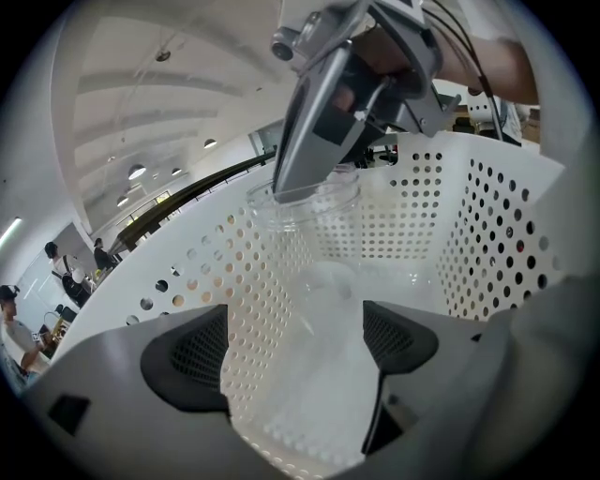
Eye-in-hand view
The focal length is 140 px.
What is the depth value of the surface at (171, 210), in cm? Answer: Approx. 59.6 cm
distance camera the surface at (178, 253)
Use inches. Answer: Approx. 3.7 in
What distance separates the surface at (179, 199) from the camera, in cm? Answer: Approx. 63.5 cm
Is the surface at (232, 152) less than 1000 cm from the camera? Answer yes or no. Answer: Yes
